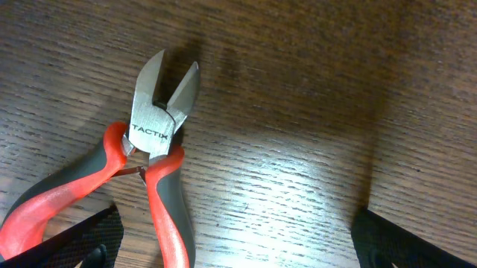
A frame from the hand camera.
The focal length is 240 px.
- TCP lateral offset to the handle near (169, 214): 0.022 m left
